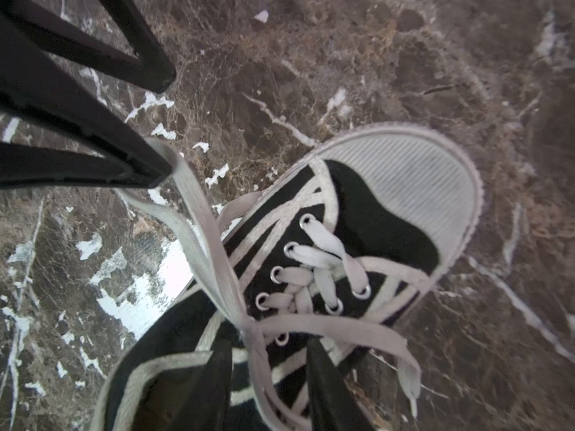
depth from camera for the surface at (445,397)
14.7 cm.

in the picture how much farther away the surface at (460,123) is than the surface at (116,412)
6.3 cm.

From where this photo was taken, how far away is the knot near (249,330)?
9.9 cm.

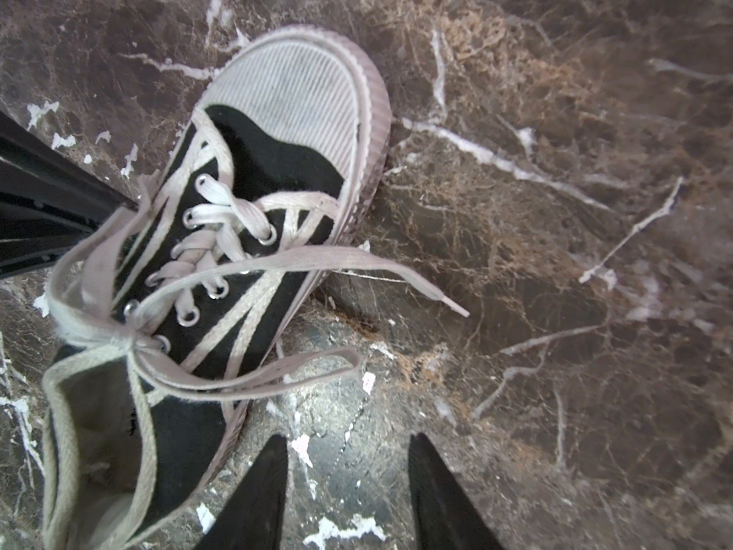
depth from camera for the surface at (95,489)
13.0 cm.

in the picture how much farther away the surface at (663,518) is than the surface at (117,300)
3.1 cm.

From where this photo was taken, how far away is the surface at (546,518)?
16.0 cm.

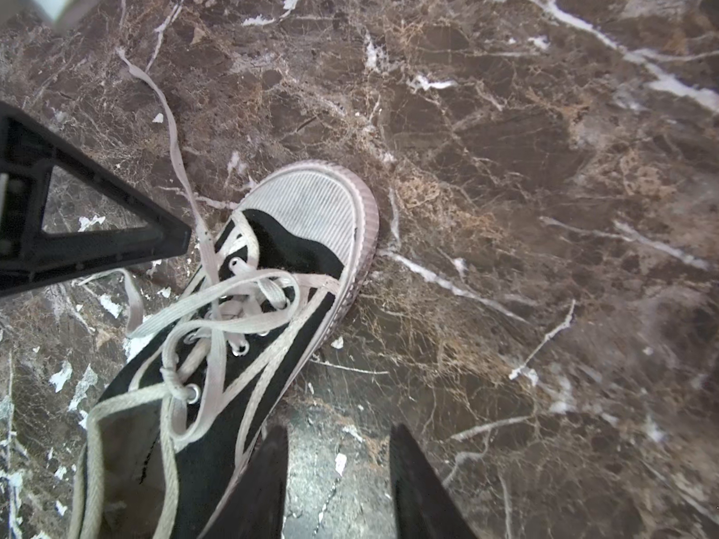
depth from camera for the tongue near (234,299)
16.1 cm.

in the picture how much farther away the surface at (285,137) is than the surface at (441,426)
4.1 cm.

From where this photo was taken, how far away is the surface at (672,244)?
17.9 cm.

